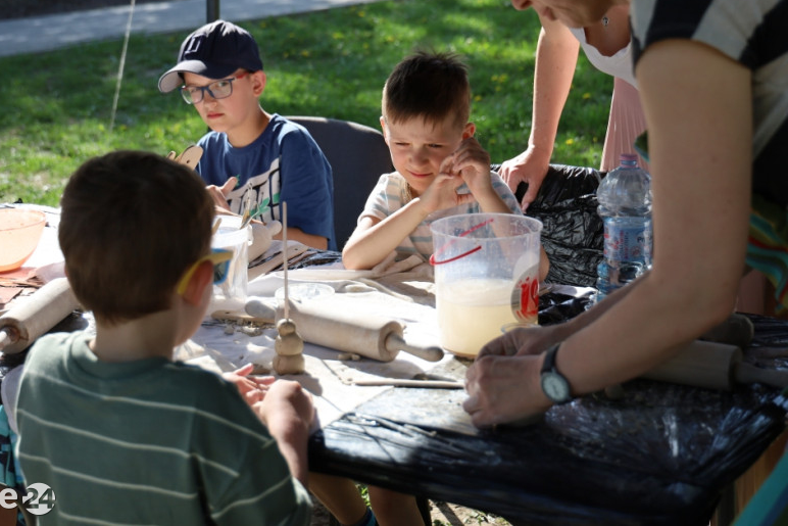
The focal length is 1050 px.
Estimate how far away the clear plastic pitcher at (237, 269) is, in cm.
210.2
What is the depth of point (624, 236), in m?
2.15
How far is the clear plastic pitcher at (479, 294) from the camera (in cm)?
189.6
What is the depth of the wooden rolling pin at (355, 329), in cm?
186.6
